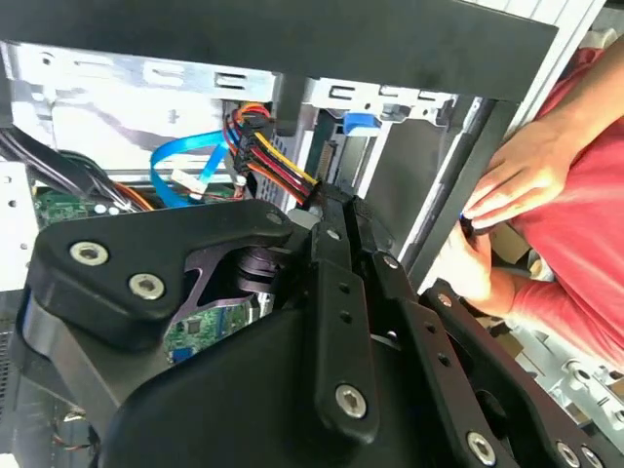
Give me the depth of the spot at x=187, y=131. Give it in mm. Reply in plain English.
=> It's roughly 323 millimeters from the lens.
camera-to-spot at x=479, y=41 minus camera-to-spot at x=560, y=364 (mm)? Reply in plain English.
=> Depth difference is -1931 millimeters.
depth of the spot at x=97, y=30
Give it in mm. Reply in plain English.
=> The camera is 112 millimeters from the spot at x=97, y=30.
